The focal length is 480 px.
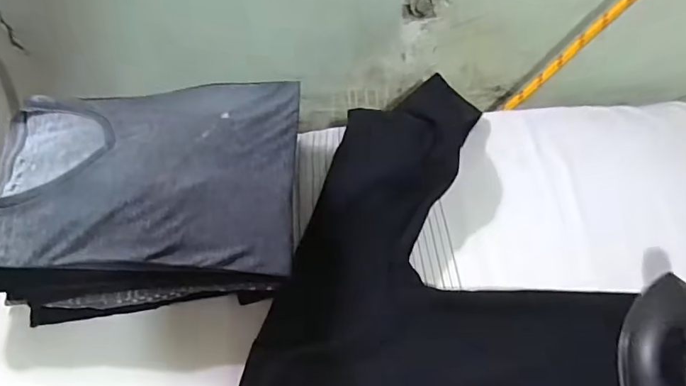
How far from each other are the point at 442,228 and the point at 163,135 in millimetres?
359

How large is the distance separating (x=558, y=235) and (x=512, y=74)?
0.314 m

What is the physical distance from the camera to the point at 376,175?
590mm

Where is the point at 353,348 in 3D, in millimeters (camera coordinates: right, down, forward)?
(12, 182, 553)

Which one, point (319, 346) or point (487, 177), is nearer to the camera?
point (319, 346)

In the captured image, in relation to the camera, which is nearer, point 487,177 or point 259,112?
point 259,112

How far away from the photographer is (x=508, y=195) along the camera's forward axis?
2.075 feet

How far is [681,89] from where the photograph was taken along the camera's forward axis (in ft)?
2.862

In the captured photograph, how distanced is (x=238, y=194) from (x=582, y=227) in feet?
1.402

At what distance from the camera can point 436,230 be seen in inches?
24.28

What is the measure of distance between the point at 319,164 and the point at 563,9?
41.5 cm

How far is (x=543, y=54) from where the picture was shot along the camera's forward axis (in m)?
0.760

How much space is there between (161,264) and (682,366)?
0.569 m

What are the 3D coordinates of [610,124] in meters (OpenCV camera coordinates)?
(0.385, -0.098, 0.697)

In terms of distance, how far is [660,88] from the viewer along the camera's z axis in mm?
882

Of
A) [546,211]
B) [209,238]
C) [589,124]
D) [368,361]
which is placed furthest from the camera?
[589,124]

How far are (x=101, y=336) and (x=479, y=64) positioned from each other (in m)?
0.668

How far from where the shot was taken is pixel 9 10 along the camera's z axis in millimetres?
707

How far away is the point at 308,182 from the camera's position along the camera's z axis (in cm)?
65.7

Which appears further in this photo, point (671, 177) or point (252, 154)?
point (671, 177)

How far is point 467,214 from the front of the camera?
62.8cm

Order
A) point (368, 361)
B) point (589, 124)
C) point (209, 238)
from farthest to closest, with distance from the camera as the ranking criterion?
point (589, 124) → point (368, 361) → point (209, 238)

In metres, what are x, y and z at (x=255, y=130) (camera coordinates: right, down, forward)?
(-0.101, -0.071, 0.548)
